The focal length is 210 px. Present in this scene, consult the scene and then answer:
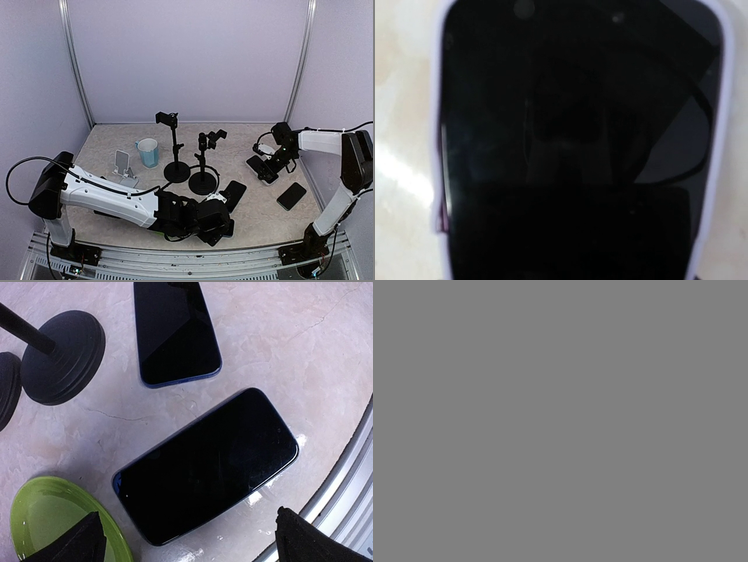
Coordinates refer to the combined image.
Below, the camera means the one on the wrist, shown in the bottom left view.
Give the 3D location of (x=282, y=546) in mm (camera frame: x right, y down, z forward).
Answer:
(48, 62, 83)

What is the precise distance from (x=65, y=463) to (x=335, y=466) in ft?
0.83

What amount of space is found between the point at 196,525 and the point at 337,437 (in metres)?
0.15

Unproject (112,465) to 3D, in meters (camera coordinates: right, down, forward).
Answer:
(-0.065, 0.037, 0.167)

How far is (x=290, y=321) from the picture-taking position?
18.1cm

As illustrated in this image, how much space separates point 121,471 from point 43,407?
0.12 m

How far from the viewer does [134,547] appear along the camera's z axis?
15.3 cm

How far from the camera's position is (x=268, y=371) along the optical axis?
0.567 feet

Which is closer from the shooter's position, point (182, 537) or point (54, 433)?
point (182, 537)

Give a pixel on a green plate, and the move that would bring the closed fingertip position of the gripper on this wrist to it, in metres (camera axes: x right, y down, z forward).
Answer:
(46, 521), offset (-0.142, 0.048, 0.062)

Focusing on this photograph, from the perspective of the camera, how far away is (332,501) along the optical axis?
14.7 cm

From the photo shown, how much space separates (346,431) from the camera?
157mm

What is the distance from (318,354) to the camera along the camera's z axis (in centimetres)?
17.2

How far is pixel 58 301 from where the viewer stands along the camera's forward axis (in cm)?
21.2

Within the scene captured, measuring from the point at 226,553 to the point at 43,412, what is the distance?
225mm

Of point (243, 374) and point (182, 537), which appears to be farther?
point (243, 374)

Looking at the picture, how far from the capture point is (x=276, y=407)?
166 mm

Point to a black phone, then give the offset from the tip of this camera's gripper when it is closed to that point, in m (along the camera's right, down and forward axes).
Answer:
(207, 465), offset (0.014, -0.018, 0.061)
